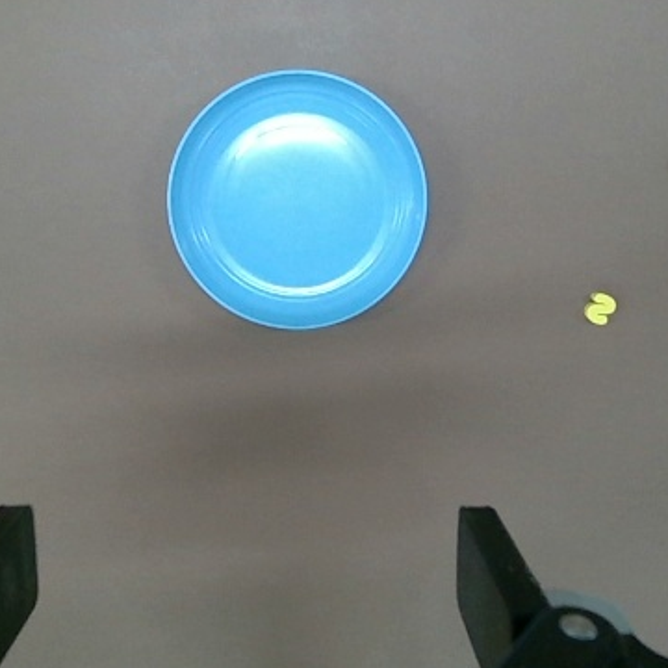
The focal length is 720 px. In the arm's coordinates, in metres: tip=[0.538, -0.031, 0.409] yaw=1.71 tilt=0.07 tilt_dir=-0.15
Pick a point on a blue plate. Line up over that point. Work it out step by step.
Blue plate: at (297, 186)
Spot straight below the gripper: (291, 247)
Error right in the image ≈ 0.006 m
Error up in the image ≈ 0.048 m
Image right, in the arm's axes = (cos(yaw), sin(yaw)) = (cos(1.71), sin(1.71)) = (-0.139, 0.990)
Image up, in the arm's axes = (-sin(yaw), cos(yaw)) = (-0.990, -0.139)
Move = error right * image right + error up * image up = 0.006 * (-0.139, 0.990) + 0.048 * (-0.990, -0.139) = (-0.048, -0.001) m
Goal = tip + move = (0.538, -0.031) + (-0.048, -0.001) = (0.490, -0.032) m
Length of the move = sqrt((-0.048)^2 + (-0.001)^2) = 0.048 m
Lined up before the move (within 0.02 m)? 0.048 >= 0.02, so no
